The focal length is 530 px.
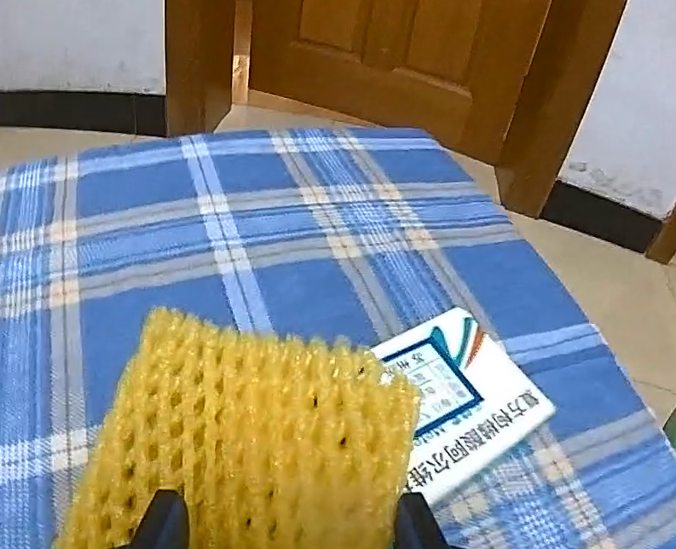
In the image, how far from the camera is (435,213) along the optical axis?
251mm

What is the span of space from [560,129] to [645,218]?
362mm

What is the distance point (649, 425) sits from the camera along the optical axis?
17.7 cm

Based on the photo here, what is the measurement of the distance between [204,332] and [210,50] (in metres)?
1.25

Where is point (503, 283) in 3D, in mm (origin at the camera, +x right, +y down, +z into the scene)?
(72, 2, 222)

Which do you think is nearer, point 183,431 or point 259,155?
point 183,431

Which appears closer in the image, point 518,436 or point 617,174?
point 518,436

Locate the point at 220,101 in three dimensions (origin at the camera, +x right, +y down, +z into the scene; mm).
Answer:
(-313, -487, 1378)

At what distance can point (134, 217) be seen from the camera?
0.21m

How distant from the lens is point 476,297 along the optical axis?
212 mm

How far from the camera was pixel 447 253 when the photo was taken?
0.23 metres

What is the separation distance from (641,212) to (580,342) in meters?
1.26

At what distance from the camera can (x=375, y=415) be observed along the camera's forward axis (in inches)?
5.00

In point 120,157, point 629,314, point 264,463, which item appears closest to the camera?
point 264,463

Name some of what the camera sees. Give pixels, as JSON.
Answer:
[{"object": "yellow foam fruit net", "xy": [252, 454]}]

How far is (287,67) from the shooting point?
147.4 centimetres

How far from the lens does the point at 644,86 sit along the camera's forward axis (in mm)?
1008
